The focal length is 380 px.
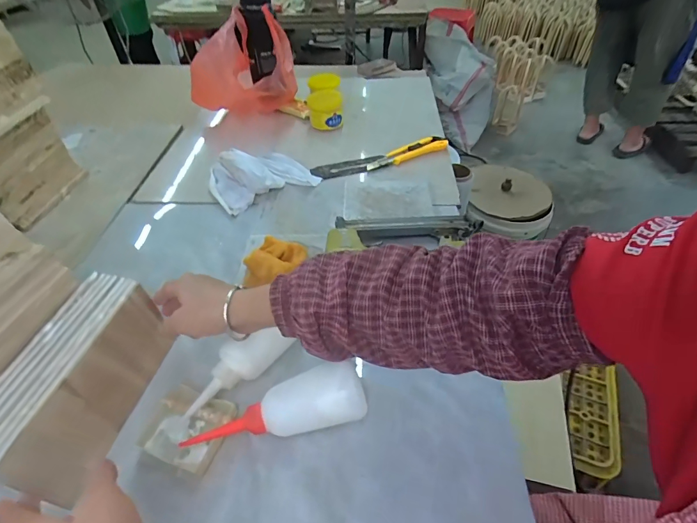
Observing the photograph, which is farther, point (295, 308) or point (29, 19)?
point (29, 19)

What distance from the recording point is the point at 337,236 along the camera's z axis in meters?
0.506

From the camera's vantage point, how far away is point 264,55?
0.842 metres

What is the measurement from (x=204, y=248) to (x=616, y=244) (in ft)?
1.802

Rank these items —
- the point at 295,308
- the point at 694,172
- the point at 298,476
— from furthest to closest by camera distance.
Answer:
the point at 694,172 → the point at 298,476 → the point at 295,308

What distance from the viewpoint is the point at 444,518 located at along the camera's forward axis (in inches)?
13.24

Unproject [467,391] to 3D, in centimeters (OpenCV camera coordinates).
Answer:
(13.2, 14.4, 41.5)

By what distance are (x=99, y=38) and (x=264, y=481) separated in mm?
1664

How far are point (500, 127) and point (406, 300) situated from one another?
2389 mm

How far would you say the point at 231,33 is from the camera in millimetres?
753

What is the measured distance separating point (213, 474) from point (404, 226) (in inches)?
15.46

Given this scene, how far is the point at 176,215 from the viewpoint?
0.662 metres

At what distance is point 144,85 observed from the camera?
4.904 feet

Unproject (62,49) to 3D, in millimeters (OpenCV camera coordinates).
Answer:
(-1086, -806, 1430)

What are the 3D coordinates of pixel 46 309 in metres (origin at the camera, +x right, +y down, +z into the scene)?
(-0.302, 0.048, 0.376)

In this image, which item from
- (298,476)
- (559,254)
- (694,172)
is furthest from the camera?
(694,172)

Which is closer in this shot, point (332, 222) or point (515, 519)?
point (515, 519)

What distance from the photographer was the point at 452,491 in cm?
34.9

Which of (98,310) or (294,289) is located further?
(98,310)

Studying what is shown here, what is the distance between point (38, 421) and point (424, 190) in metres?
0.593

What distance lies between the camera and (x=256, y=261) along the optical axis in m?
0.504

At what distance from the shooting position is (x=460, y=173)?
1130 millimetres

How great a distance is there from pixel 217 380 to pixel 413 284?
0.778 feet
